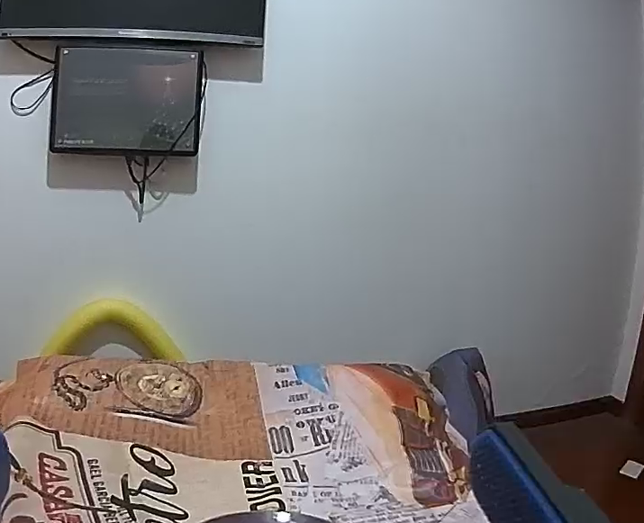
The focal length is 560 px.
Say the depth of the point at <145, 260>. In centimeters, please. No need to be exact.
147 centimeters

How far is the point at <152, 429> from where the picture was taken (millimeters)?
676 millimeters

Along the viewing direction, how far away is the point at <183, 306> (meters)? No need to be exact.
1.53 meters

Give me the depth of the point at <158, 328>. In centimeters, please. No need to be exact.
150 centimeters

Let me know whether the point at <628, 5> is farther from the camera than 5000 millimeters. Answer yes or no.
no

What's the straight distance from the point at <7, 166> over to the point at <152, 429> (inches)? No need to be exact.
39 inches

